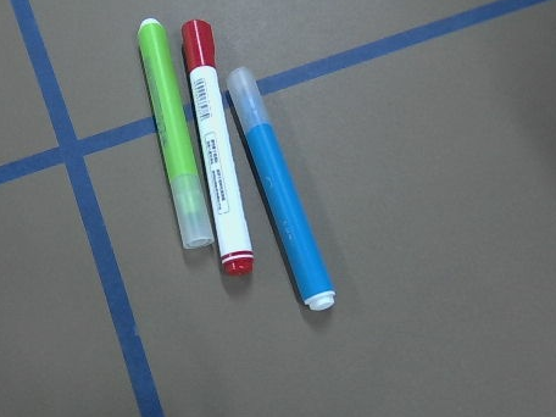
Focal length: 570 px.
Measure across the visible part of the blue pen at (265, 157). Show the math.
Actual span ≈ 13.4 cm
Endpoints: (233, 71), (323, 308)
Apparent span = sqrt((323 - 233)^2 + (308 - 71)^2) = 254 px
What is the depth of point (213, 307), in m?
0.274
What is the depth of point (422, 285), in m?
0.277
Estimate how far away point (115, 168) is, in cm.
29.8
